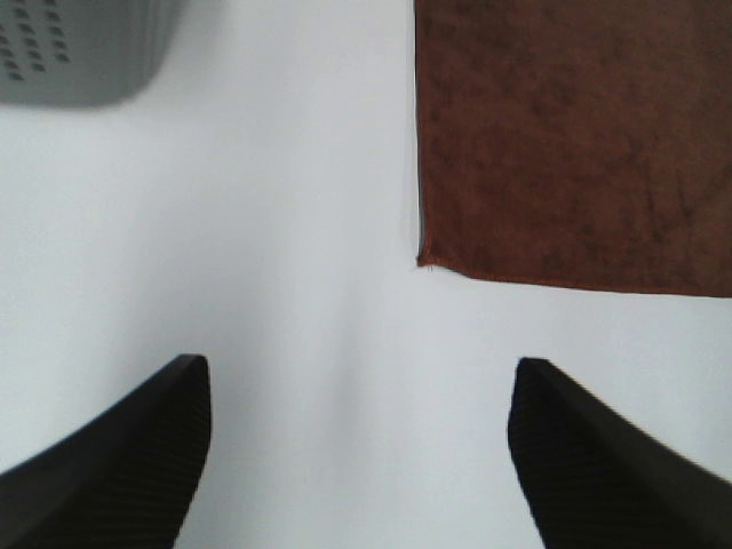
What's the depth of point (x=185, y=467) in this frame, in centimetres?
Around 11 cm.
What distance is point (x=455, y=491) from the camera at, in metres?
Its depth is about 0.31 m.
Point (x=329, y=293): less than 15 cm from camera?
no
